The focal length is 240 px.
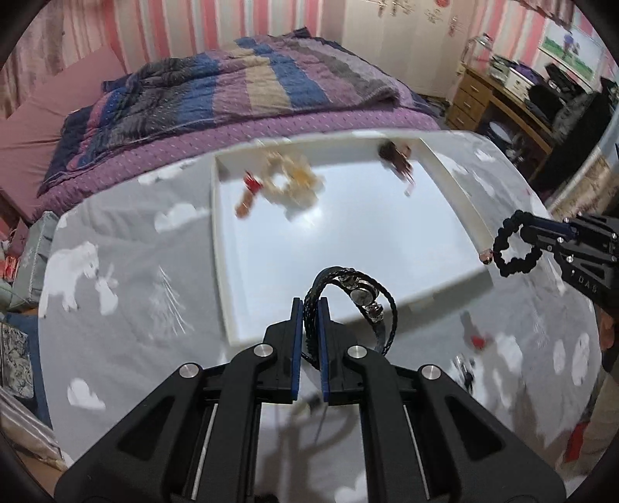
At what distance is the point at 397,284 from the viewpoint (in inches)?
9.61

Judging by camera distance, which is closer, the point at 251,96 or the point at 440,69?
the point at 251,96

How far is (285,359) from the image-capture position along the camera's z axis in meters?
0.074

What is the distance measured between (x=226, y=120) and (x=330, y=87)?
1.625ft

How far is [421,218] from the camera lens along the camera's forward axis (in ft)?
0.963

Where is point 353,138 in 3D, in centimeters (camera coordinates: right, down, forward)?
(6.4, -15.7, 31.8)

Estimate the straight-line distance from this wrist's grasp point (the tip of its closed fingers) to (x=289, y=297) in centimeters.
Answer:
10.2

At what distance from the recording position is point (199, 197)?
283 millimetres

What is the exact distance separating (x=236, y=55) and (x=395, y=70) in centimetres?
165.5

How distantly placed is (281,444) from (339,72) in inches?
57.48

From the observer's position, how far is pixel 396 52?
1692 millimetres

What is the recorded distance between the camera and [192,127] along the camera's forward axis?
0.789 m

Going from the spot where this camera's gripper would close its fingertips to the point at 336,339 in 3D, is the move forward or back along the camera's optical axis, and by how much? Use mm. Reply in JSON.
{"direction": "back", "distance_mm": 48}

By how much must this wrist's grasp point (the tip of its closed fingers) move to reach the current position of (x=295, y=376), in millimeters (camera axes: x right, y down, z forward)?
(-4, 6, -63)

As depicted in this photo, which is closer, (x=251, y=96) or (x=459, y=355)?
(x=459, y=355)

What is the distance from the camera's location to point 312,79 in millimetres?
968

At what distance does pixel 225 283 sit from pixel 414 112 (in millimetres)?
1192

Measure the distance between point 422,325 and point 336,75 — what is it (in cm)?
128.8

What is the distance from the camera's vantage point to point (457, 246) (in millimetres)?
276

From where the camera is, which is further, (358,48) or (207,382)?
(358,48)

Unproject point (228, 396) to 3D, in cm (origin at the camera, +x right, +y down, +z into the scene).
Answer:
(-2.2, 4.0, 5.2)

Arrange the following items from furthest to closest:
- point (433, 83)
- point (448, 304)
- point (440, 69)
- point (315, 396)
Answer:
1. point (433, 83)
2. point (440, 69)
3. point (448, 304)
4. point (315, 396)

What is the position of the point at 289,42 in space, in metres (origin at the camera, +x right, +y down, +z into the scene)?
(-0.172, -1.807, 1.532)

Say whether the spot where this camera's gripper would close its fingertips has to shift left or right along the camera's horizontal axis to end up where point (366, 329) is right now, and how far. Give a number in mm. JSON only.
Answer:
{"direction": "right", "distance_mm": 56}

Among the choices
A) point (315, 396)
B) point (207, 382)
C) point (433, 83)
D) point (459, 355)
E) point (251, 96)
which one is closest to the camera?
point (207, 382)

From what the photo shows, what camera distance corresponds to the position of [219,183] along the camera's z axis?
0.295 m

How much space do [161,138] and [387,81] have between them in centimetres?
107.9
